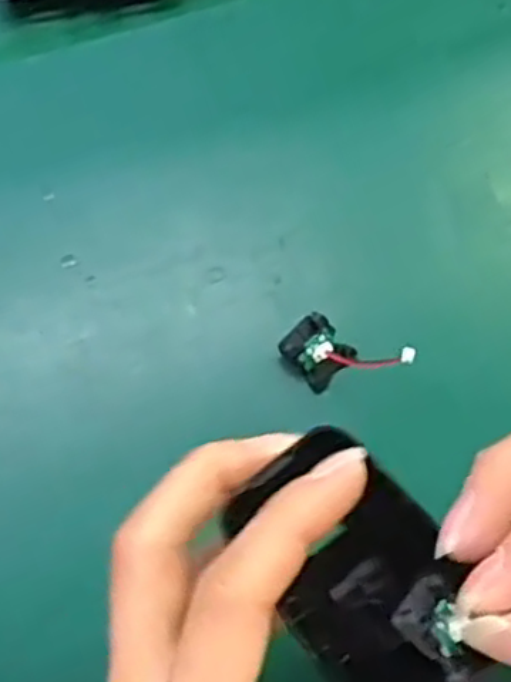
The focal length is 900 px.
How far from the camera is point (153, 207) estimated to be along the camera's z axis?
358 mm

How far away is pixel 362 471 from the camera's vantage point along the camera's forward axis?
0.728 ft

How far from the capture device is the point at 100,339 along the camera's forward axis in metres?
0.338

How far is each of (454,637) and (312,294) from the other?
167mm

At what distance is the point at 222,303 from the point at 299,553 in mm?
150

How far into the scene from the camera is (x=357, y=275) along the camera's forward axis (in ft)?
1.153

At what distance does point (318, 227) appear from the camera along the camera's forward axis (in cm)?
35.9

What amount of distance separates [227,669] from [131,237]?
0.641 feet

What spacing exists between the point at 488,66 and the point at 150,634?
0.889 ft

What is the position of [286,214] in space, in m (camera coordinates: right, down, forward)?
(0.012, -0.051, 0.361)

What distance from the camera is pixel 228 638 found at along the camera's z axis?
203 millimetres

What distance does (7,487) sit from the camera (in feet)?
1.060

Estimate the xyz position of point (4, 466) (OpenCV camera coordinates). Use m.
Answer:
(-0.092, 0.046, 0.324)

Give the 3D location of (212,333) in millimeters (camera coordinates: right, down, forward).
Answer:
(-16, -3, 342)

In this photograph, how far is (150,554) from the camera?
0.223 metres

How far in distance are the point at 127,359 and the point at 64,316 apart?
0.029 m

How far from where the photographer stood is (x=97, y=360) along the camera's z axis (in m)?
0.336

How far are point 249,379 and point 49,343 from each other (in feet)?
0.253
